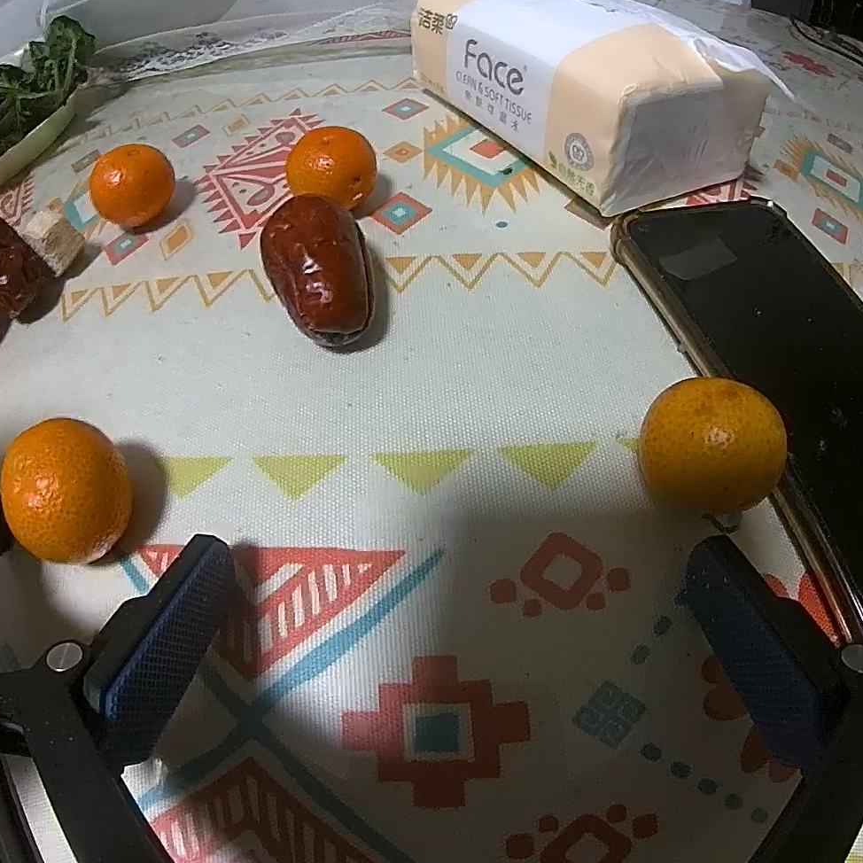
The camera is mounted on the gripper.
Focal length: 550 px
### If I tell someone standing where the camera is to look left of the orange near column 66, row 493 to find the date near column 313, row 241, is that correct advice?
No.

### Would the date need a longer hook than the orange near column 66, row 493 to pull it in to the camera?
Yes.

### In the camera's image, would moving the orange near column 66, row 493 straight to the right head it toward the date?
Yes.

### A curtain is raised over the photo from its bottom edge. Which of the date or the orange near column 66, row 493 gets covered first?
The orange.

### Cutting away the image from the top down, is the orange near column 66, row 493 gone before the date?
No.

